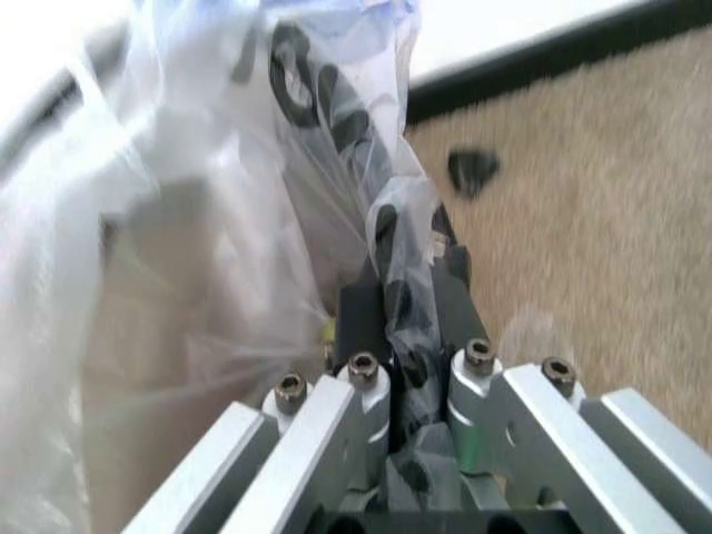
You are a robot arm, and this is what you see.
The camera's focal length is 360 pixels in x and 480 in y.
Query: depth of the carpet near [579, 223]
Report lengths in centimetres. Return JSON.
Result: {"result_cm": 37.5}
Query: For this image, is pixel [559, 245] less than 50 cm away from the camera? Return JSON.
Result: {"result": true}
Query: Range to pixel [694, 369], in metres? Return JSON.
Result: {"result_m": 0.303}
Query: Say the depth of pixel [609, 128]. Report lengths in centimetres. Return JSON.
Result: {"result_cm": 40.7}
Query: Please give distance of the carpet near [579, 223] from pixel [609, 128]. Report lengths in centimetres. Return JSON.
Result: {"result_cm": 10.5}
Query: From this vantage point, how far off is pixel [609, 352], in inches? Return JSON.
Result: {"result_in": 12.7}
